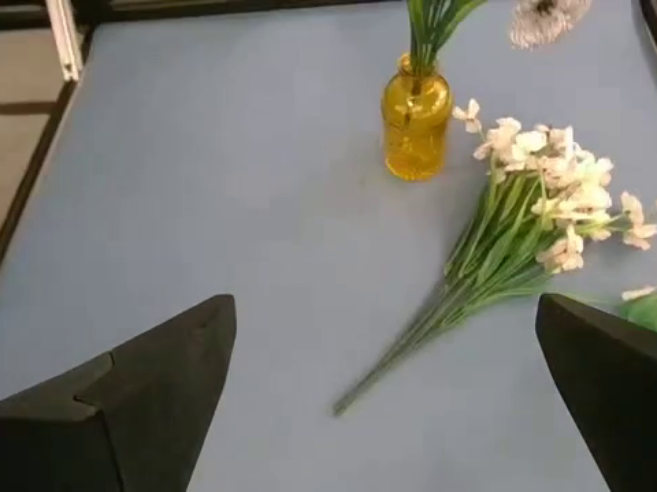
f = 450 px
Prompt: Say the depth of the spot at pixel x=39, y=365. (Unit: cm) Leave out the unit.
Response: 42.4

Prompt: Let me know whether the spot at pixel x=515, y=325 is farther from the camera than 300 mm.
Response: Yes.

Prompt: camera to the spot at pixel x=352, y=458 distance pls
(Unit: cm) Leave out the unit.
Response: 34.6

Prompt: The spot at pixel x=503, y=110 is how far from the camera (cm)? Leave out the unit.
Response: 47.5

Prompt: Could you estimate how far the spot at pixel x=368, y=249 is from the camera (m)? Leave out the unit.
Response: 0.426

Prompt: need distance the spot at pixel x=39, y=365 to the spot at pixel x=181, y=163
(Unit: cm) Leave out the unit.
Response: 24.4

